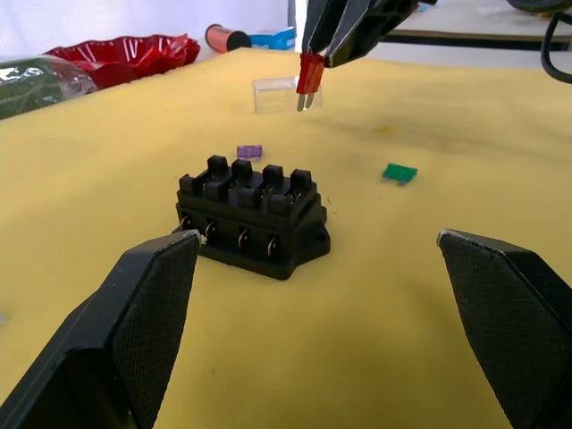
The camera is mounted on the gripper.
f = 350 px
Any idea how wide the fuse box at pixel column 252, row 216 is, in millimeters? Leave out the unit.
49

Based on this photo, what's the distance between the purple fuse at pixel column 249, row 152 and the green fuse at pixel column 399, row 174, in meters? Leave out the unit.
0.109

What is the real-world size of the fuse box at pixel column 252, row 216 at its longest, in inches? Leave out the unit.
3.0

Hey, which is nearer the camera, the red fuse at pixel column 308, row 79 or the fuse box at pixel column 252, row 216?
red fuse

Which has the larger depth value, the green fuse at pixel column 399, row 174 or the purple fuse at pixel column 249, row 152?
purple fuse

